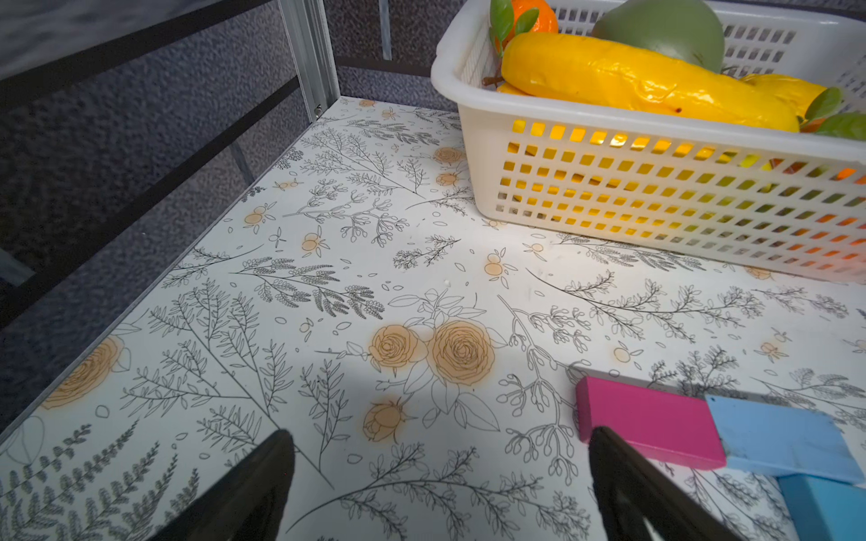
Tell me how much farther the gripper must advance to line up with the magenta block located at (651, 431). 3.4 centimeters
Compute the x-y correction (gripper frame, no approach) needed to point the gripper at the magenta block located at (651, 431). Right: 10.3 centimeters and down: 4.3 centimeters
